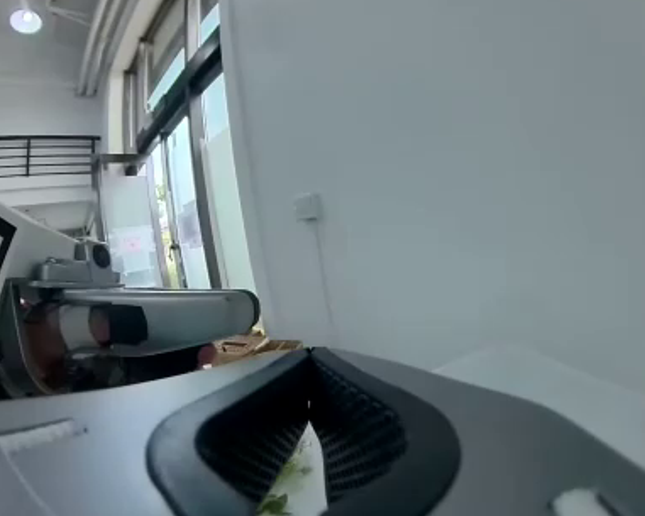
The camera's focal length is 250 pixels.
Query: Please tell me the depth of the point at (446, 63) as seen from the camera.
Result: About 0.512 meters
Query: Need depth of the point at (417, 149) from the camera.
Result: About 0.622 meters
Query: closest to cam between the point at (461, 73) and the point at (391, 93)?
Result: The point at (461, 73)
Query: Depth of the point at (112, 173) minus depth of the point at (307, 163)?
Result: About 1.871 meters
Query: Check: the point at (512, 134) nearer than 0.3 meters to camera? Answer yes or no.
Result: No
